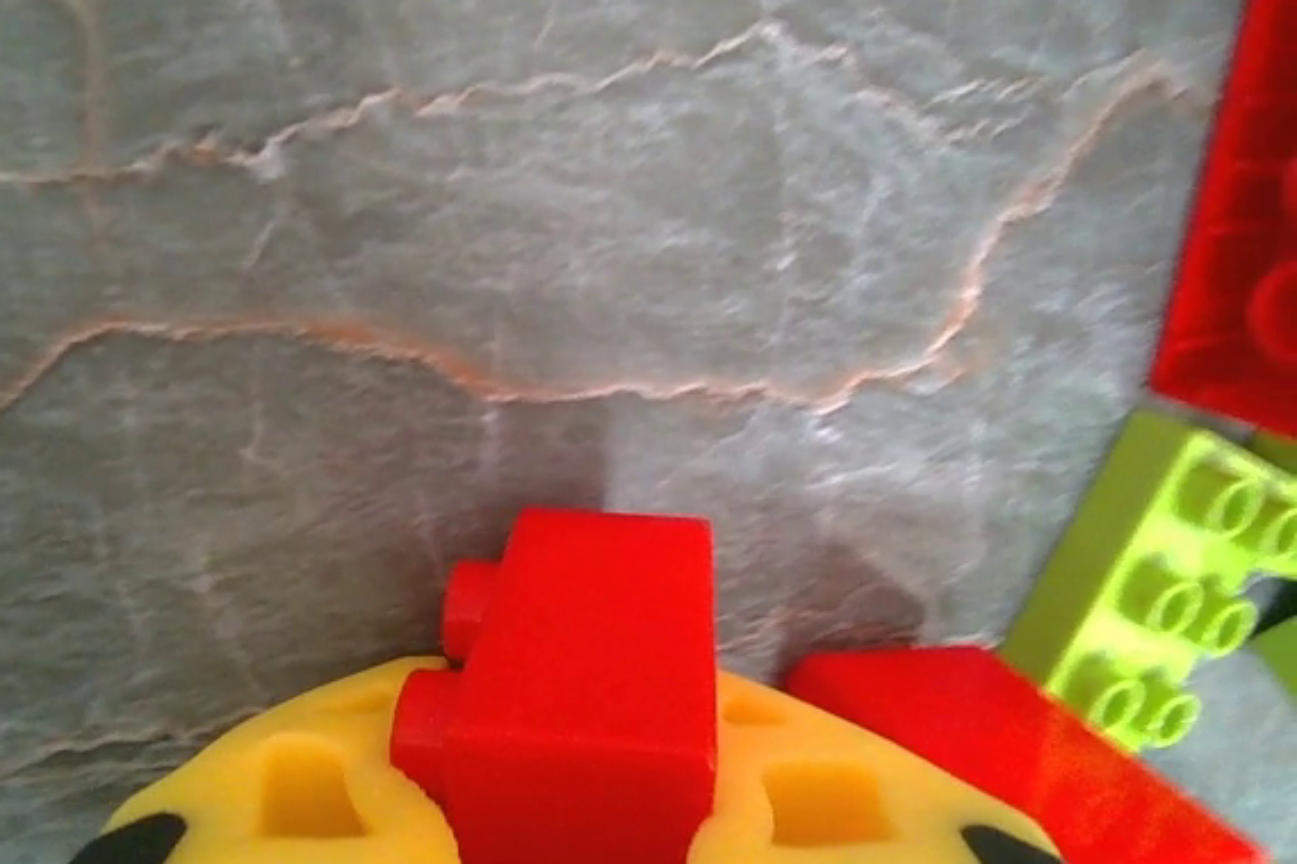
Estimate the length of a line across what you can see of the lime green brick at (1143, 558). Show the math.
Real size: about 3.2 cm
Edge pixels: (1072, 518), (1255, 621)
Apparent size = sqrt((1255 - 1072)^2 + (621 - 518)^2) = 210 px
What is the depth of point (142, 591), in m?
0.082
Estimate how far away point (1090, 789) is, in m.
0.097
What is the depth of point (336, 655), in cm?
9.2
